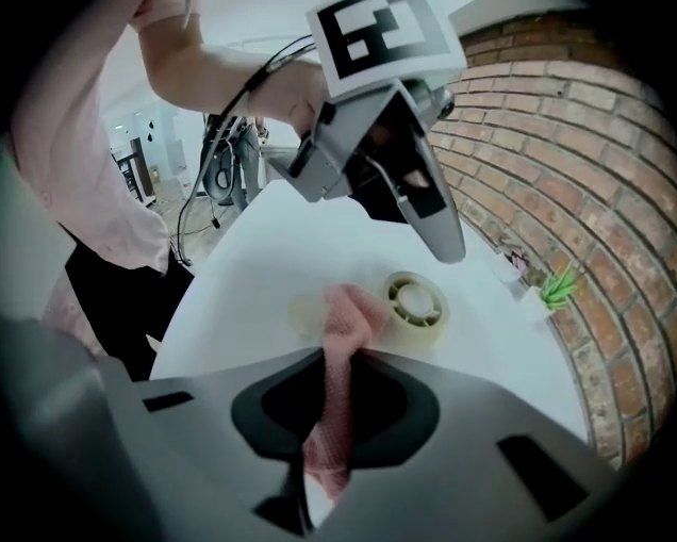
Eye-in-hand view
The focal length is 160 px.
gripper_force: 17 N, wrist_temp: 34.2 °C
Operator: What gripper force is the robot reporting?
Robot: 17 N
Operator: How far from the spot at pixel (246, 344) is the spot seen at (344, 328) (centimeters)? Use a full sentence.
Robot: The spot seen at (344, 328) and the spot at pixel (246, 344) sit about 8.9 cm from each other.
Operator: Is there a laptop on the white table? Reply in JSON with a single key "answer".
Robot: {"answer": "no"}
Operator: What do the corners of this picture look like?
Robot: Dark, with heavy black vignetting
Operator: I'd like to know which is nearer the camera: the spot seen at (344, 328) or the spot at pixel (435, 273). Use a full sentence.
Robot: Weighing the spot seen at (344, 328) against the spot at pixel (435, 273) for camera distance, the nearer is the spot seen at (344, 328).
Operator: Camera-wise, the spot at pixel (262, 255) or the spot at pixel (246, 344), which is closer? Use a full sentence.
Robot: Of the two, the spot at pixel (262, 255) and the spot at pixel (246, 344), the one nearest the camera is the spot at pixel (246, 344).
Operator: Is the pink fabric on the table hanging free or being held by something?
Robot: It is being held between the dark fingertips of the gripper nearest the camera.
